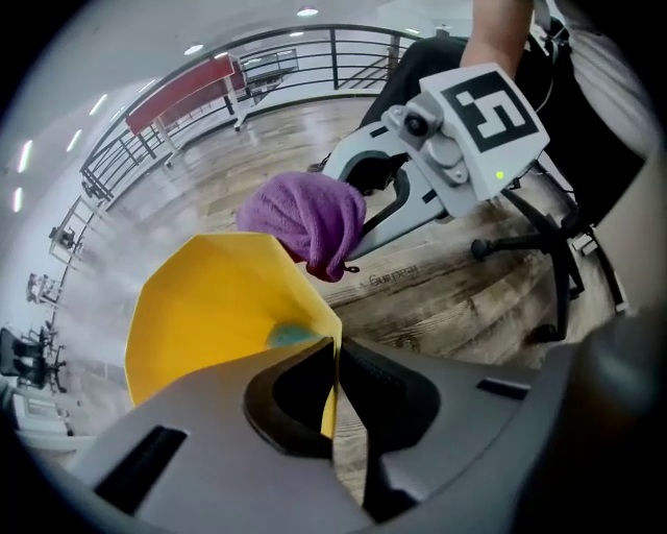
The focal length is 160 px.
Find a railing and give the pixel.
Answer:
[262,64]

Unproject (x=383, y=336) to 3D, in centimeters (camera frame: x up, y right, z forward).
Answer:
(-17.5, 11.4, 33.9)

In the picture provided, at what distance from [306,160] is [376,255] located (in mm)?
612

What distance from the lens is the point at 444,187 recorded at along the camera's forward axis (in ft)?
0.33

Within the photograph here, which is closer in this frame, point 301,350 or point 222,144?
point 301,350

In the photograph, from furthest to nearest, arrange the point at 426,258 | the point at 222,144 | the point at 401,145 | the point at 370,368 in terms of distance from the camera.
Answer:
the point at 222,144 → the point at 426,258 → the point at 401,145 → the point at 370,368

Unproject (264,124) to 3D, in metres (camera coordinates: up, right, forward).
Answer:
(1.271, -0.647, 1.114)

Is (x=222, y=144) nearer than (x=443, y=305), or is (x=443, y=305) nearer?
(x=443, y=305)

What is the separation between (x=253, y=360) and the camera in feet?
0.20

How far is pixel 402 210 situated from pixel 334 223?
0.06 m

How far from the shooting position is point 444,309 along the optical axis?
0.35 metres

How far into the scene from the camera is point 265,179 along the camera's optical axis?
0.65 meters

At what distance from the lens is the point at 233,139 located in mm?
1030

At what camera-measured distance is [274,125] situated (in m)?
1.05

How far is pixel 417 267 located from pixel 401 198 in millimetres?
349

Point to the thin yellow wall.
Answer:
(210,314)

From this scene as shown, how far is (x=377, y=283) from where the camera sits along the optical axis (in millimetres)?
399

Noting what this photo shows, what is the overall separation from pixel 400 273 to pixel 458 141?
1.182ft

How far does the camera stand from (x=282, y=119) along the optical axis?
1131 millimetres
